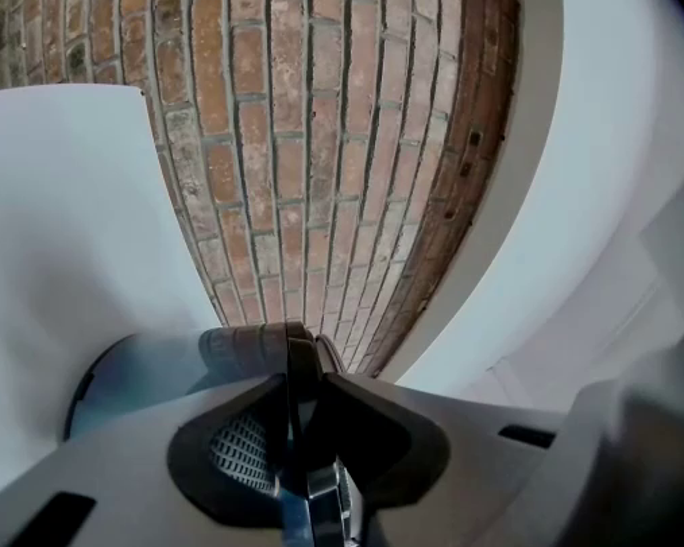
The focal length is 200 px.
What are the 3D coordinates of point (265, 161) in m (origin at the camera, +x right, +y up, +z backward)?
(-0.124, 0.193, -0.303)

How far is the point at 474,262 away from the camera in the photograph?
0.52 meters

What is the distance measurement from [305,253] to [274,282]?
0.11 metres

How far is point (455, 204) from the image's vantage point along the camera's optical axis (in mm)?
493

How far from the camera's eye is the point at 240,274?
0.43 metres

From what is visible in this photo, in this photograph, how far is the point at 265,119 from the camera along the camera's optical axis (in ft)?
0.86

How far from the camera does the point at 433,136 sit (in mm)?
365

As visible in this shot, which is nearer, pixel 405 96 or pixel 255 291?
pixel 405 96

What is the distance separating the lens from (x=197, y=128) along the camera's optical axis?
22.9 centimetres

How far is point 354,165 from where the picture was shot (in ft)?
1.18

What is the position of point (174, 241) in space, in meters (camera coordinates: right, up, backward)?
(-0.289, 0.057, -0.282)

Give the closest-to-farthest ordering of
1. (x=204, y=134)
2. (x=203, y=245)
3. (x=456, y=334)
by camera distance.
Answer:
(x=204, y=134), (x=203, y=245), (x=456, y=334)

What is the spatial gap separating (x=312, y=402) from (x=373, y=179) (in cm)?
39.6

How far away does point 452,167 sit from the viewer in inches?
16.65

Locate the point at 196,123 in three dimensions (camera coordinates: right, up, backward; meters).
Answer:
(-0.215, 0.239, -0.223)

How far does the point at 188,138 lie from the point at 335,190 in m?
0.28

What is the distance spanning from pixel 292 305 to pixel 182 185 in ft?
1.30

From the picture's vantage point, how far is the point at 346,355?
864mm

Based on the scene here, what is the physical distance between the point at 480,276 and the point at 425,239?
0.568 feet

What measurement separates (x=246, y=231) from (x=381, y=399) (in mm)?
386

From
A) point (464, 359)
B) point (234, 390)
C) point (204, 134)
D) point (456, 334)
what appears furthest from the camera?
point (464, 359)

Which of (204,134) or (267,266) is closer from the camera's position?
(204,134)

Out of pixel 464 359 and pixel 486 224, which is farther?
pixel 464 359
